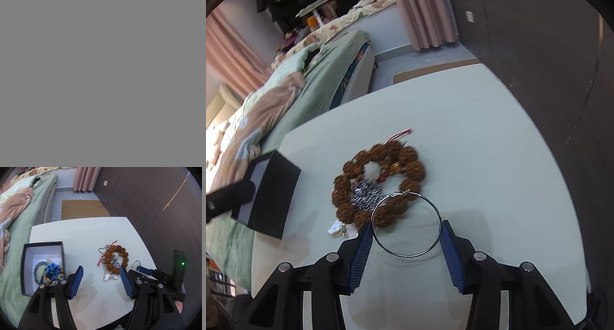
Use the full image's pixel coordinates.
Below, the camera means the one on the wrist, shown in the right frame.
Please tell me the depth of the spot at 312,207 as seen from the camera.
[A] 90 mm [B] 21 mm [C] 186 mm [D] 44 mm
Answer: C
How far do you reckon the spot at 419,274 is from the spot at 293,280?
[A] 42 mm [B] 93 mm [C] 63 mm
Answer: B
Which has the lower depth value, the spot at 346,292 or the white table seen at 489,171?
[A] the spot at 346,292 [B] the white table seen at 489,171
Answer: A
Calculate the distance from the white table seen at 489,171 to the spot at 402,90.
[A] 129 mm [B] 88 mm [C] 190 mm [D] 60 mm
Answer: C
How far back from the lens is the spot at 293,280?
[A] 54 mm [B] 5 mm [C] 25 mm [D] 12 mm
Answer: A
